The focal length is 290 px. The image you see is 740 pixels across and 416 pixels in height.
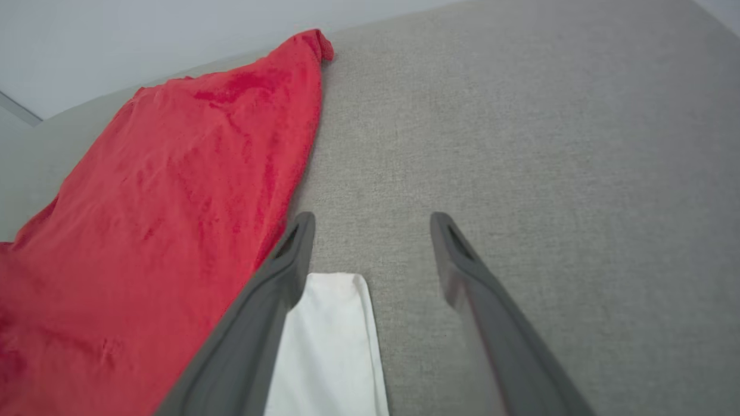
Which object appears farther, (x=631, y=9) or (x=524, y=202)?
(x=631, y=9)

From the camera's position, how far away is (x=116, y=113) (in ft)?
1.375

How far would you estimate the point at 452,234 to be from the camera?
9.2 centimetres

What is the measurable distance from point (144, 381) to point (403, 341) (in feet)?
0.601

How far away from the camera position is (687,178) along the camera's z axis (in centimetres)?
17.9

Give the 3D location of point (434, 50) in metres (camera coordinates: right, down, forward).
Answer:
(0.067, -0.165, 0.299)

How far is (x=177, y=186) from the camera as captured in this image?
0.278m

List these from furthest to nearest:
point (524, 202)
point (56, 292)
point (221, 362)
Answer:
point (56, 292) > point (524, 202) > point (221, 362)

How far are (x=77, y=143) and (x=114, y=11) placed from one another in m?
0.335

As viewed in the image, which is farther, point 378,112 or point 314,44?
point 314,44

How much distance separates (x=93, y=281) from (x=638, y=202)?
1.416 ft

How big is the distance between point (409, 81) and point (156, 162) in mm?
285

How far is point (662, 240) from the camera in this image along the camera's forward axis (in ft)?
0.545

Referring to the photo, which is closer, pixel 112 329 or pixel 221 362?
pixel 221 362

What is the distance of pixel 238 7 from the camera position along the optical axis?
527 millimetres

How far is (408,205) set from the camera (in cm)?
21.3

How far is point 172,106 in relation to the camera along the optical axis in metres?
0.368

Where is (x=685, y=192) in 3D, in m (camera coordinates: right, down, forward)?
(0.201, -0.010, 0.175)

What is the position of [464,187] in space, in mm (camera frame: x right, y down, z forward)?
(68, -15, 210)

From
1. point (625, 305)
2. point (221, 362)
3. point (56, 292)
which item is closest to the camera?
point (221, 362)

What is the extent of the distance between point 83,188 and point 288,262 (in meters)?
0.407

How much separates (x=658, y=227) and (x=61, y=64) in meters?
1.076

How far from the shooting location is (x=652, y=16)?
0.268 metres
